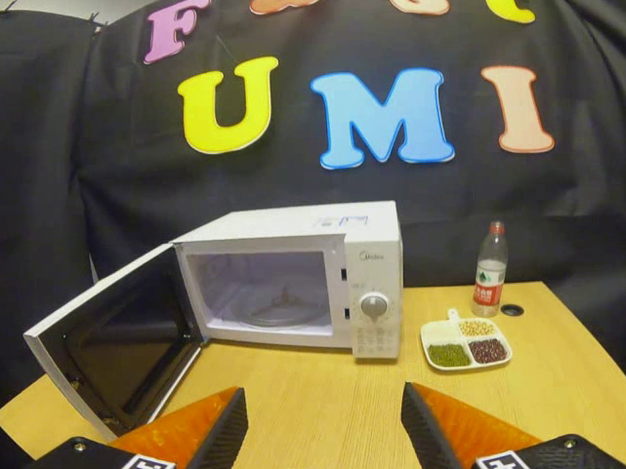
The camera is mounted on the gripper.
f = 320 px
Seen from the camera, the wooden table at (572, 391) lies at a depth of 29.8 cm.
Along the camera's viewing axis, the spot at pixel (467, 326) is 54.4 cm out.
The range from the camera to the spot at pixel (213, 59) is 78.0 cm.
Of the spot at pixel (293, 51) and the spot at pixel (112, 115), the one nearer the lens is the spot at pixel (293, 51).
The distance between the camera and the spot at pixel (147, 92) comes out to 83.3 cm.
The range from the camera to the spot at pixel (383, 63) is 71.1 cm.
